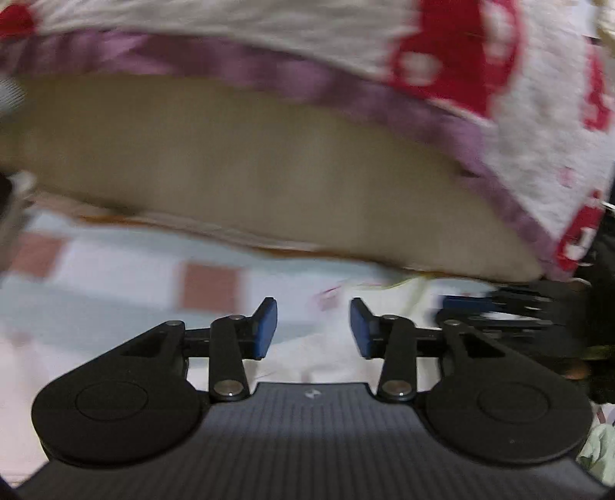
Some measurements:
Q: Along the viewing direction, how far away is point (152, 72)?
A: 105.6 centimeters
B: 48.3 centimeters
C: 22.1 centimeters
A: C
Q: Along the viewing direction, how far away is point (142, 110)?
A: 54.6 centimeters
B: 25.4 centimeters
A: B
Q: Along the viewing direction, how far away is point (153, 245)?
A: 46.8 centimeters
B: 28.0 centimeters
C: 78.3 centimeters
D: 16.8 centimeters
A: B
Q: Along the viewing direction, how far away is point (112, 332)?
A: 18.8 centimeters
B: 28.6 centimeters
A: A
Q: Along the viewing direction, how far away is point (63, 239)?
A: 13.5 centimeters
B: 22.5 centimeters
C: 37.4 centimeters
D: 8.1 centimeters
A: B
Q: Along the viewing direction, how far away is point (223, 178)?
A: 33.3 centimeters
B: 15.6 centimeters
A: A
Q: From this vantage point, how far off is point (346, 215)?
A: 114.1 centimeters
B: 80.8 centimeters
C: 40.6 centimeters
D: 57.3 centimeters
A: C
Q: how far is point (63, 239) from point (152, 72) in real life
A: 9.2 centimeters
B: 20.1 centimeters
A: B
